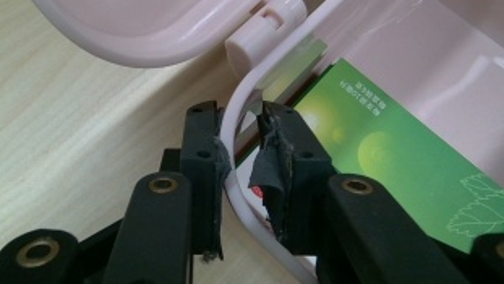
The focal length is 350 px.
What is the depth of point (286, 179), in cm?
8.3
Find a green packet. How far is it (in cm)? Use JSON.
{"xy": [415, 163], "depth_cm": 16.6}
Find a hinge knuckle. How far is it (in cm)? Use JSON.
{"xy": [263, 21], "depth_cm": 10.7}
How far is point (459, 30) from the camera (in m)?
0.230
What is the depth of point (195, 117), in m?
0.101
